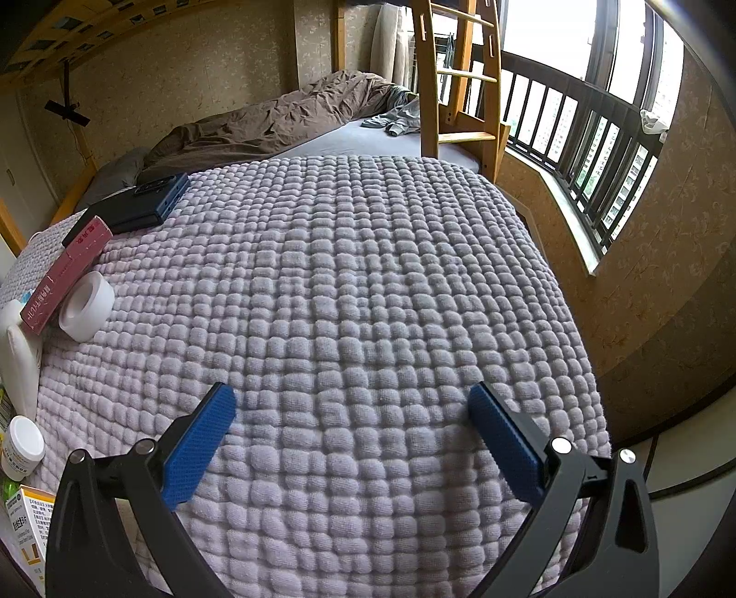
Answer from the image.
<question>What's the distance from my viewpoint to the spot at pixel (238, 416)? A rough figure will do. Answer in a sentence.</question>
<answer>I'd estimate 96 mm.</answer>
<question>how far is the spot at pixel (204, 218) from the spot at pixel (238, 416) in real life
A rough figure will do. Tell me briefly.</question>
<answer>Close to 133 mm.</answer>
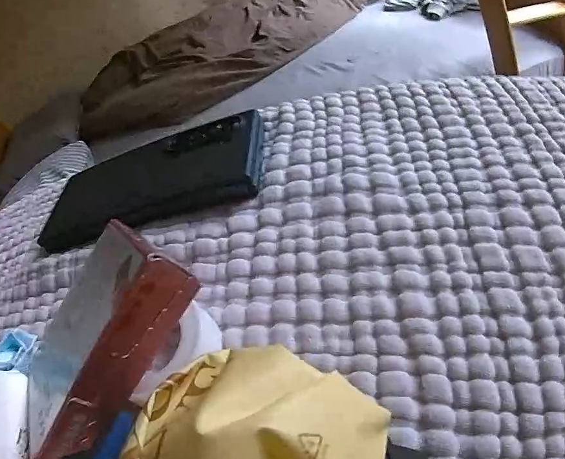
<question>What's the distance from my viewpoint to the quilted lilac bedspread at (488, 286)? A rough figure will do. Answer in a sentence.</question>
<answer>I'd estimate 139 mm.</answer>
<question>how far is the rumpled brown duvet at (236, 46) from the quilted lilac bedspread at (488, 286) in real life
A rough figure will do. Tell me briefly.</question>
<answer>Close to 1479 mm.</answer>
